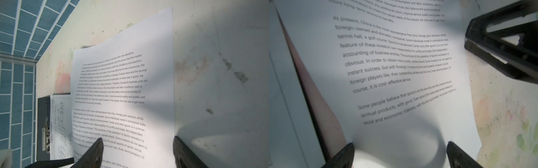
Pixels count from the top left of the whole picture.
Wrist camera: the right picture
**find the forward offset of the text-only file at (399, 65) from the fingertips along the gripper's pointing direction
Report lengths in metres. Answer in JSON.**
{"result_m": 0.047}

